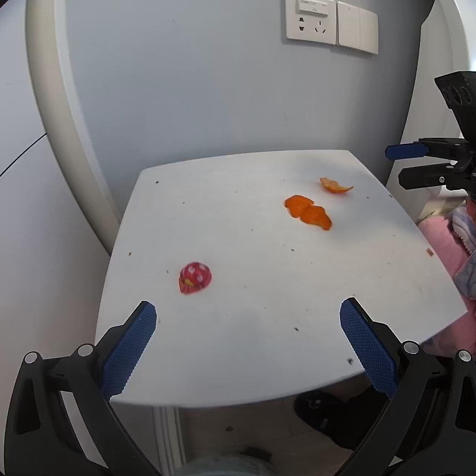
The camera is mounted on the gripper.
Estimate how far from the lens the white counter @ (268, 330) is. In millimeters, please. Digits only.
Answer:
168
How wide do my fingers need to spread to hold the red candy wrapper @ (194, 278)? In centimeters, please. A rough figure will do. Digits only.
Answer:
3
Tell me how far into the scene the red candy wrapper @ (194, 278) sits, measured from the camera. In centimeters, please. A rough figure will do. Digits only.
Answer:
19
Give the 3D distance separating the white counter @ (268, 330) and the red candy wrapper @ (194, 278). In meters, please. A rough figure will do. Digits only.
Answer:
0.08
